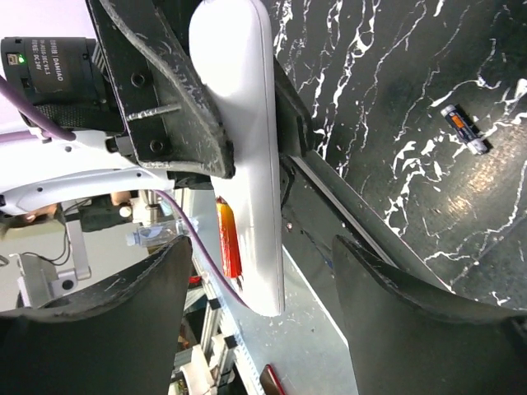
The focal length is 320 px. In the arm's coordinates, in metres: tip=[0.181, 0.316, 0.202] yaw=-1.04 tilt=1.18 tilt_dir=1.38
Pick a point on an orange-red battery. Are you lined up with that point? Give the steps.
Orange-red battery: at (231, 262)
Spot straight below the gripper: (262, 242)
Error right in the picture ~ -0.007 m
Error up in the picture ~ -0.011 m
Picture right, in the arm's axes = (cos(yaw), sin(yaw)) = (cos(-1.04), sin(-1.04)) = (0.506, -0.862)
Picture up, in the arm's axes = (-sin(yaw), cos(yaw)) = (0.862, 0.506)
Move = error right * picture right + error up * picture up = -0.007 * (0.506, -0.862) + (-0.011) * (0.862, 0.506) = (-0.013, 0.000) m
Target = tip + move = (0.181, 0.316) + (-0.013, 0.000) = (0.168, 0.316) m
Distance to move = sqrt((-0.013)**2 + 0.000**2) = 0.013 m
Lined up (within 0.02 m)? 0.013 < 0.02, so yes
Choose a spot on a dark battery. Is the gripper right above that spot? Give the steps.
Dark battery: at (467, 136)
Spot straight below the gripper: (262, 242)
Error right in the picture ~ -0.013 m, after correcting for the viewing angle (in raw pixels, the point is right of the landing spot)
Error up in the picture ~ 0.046 m
Picture right, in the arm's axes = (cos(yaw), sin(yaw)) = (cos(-1.04), sin(-1.04)) = (0.506, -0.862)
Picture up, in the arm's axes = (-sin(yaw), cos(yaw)) = (0.862, 0.506)
Move = error right * picture right + error up * picture up = -0.013 * (0.506, -0.862) + 0.046 * (0.862, 0.506) = (0.033, 0.034) m
Target = tip + move = (0.181, 0.316) + (0.033, 0.034) = (0.214, 0.350) m
Distance to move = sqrt(0.033**2 + 0.034**2) = 0.047 m
Lined up (within 0.02 m)? 0.047 >= 0.02, so no
